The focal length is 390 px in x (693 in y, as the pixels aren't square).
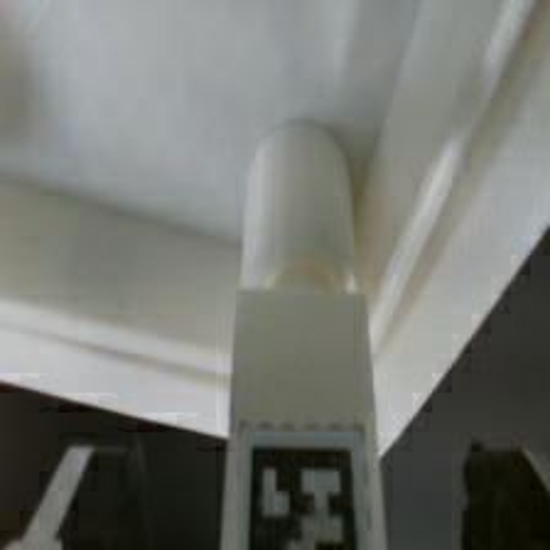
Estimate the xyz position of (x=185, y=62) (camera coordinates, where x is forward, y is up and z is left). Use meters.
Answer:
(0.109, 0.033, 0.026)

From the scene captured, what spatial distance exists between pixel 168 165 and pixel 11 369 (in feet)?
0.21

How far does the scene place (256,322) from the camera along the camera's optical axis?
89mm

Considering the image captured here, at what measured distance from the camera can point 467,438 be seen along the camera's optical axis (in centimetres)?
20.6

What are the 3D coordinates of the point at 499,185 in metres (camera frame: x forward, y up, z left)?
(0.090, 0.011, -0.051)

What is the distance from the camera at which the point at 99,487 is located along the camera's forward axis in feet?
0.24

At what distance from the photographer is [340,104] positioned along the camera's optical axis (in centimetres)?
11.2

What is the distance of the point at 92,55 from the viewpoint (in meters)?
0.11

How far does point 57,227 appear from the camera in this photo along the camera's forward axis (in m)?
0.12

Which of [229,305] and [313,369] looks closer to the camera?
[313,369]

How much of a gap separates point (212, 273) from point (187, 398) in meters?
0.03

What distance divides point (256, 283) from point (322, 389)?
26mm

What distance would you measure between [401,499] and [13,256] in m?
0.22

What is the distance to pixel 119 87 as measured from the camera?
0.11m

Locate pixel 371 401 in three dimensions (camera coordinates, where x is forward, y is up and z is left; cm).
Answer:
(8.4, -1.6, -2.0)

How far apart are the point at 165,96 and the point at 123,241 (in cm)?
3.2

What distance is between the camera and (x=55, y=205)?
12.6 centimetres

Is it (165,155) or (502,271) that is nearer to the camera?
(502,271)

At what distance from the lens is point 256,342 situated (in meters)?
0.09

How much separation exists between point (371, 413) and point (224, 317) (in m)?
0.06
